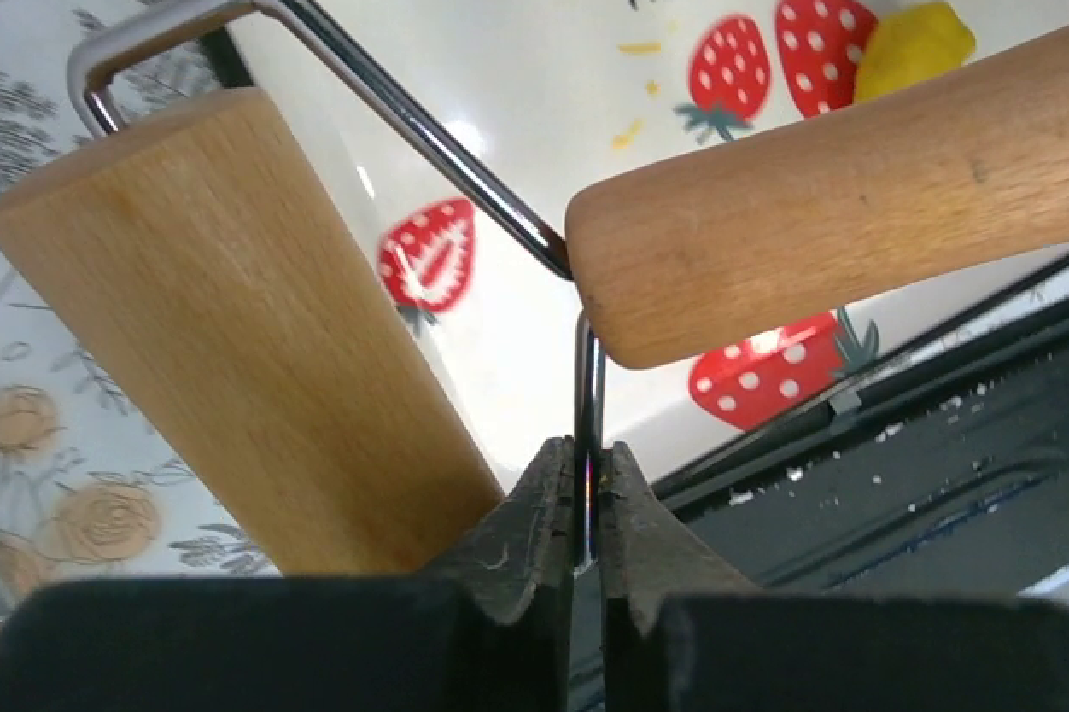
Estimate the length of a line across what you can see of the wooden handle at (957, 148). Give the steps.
Real size ~ 2.4 cm
Edge pixels: (934, 81), (996, 258)
Apparent size = sqrt((996 - 934)**2 + (258 - 81)**2) = 188 px
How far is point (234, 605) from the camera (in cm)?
3.4
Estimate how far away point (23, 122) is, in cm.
19.4
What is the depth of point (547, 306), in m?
0.252
